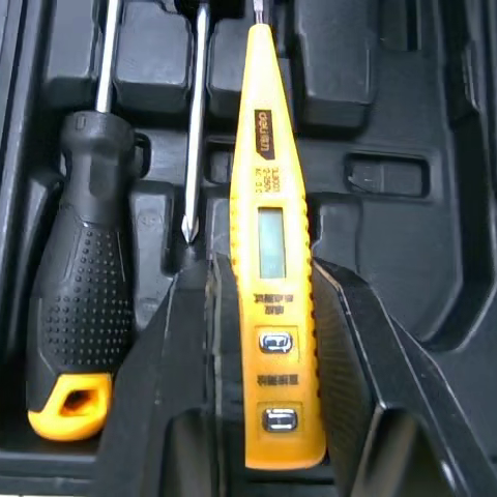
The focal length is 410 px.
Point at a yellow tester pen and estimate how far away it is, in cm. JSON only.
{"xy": [270, 233], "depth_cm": 9.3}
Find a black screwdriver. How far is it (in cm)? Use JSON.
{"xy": [79, 300], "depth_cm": 10.4}
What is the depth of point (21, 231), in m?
0.112
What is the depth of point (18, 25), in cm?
11.7
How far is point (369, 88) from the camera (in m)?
0.123
